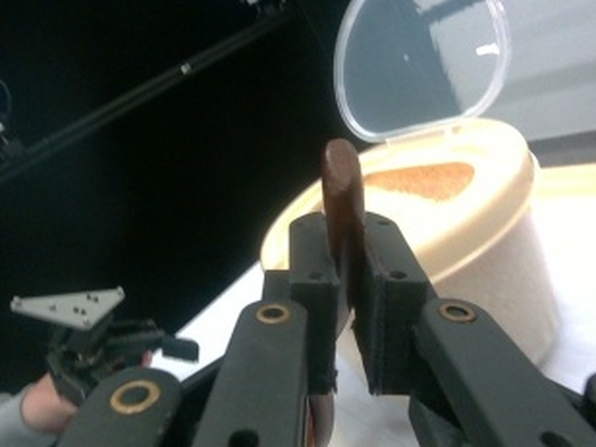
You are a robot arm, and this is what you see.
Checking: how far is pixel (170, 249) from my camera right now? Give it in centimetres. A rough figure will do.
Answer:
131 cm
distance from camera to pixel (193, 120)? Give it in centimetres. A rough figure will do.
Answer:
132 cm
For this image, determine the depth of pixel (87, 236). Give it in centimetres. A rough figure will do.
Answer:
117 cm
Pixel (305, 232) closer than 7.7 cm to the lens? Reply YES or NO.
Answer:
NO
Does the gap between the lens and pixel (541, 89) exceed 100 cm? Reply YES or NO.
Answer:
YES
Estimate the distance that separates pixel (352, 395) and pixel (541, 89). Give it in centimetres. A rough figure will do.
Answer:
173 cm
